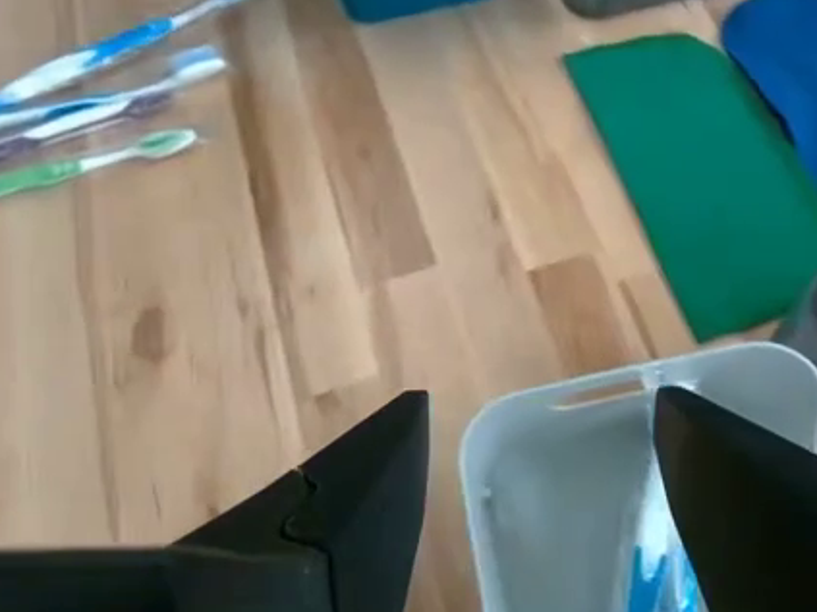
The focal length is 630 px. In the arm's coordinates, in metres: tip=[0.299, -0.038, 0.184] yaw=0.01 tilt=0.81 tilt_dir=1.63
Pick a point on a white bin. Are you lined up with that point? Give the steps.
White bin: pixel (555, 454)
Where the gripper would land, going straight down: (539, 526)
Offset right in the image: about 0.008 m
Offset up in the image: about 0.032 m
Image right, in the arm's axes = (cos(yaw), sin(yaw)) = (cos(0.01), sin(0.01)) = (1.000, 0.010)
Image up, in the arm's axes = (-sin(yaw), cos(yaw)) = (-0.010, 1.000)
Move = offset right * image right + offset up * image up = 0.008 * (1.000, 0.010) + 0.032 * (-0.010, 1.000) = (0.008, 0.032) m
Target = tip + move = (0.299, -0.038) + (0.008, 0.032) = (0.307, -0.006) m
Distance to move = sqrt(0.008^2 + 0.032^2) = 0.033 m
Lined up (within 0.02 m)? 0.033 >= 0.02, so no
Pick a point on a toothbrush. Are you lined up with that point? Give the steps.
Toothbrush: pixel (66, 70)
Where the gripper would land, going straight down: (539, 526)
Offset right in the image: about -0.281 m
Offset up in the image: about 0.261 m
Image right, in the arm's axes = (cos(yaw), sin(yaw)) = (cos(0.01), sin(0.01)) = (1.000, 0.010)
Image up, in the arm's axes = (-sin(yaw), cos(yaw)) = (-0.010, 1.000)
Move = offset right * image right + offset up * image up = -0.281 * (1.000, 0.010) + 0.261 * (-0.010, 1.000) = (-0.284, 0.258) m
Target = tip + move = (0.299, -0.038) + (-0.284, 0.258) = (0.015, 0.220) m
Distance to move = sqrt((-0.284)^2 + 0.258^2) = 0.384 m
Lined up (within 0.02 m)? 0.384 >= 0.02, so no
